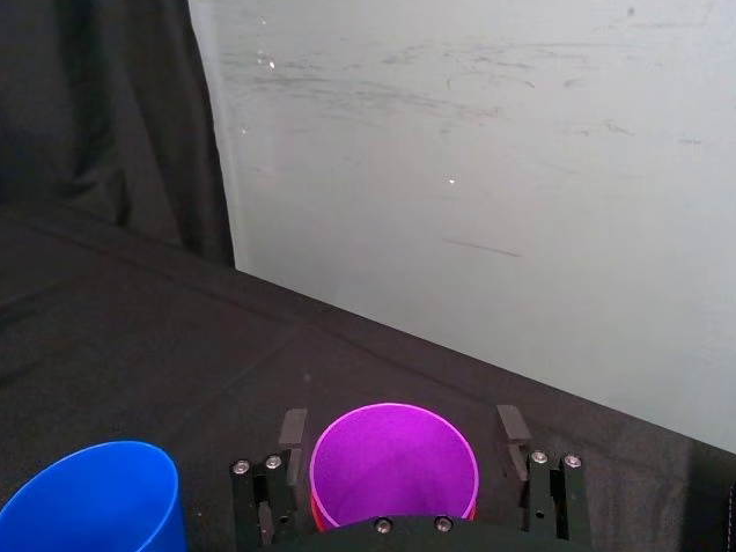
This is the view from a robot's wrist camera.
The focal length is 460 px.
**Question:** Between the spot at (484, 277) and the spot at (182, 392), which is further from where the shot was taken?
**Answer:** spot at (484, 277)

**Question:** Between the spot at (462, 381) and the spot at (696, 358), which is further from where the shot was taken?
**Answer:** spot at (696, 358)

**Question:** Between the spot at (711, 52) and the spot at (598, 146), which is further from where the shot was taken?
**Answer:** spot at (598, 146)

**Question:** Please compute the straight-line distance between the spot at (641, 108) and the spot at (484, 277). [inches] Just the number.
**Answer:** 11.2

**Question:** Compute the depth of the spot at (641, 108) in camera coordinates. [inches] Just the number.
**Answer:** 18.9

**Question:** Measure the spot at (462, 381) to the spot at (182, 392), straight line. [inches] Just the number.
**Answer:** 8.3

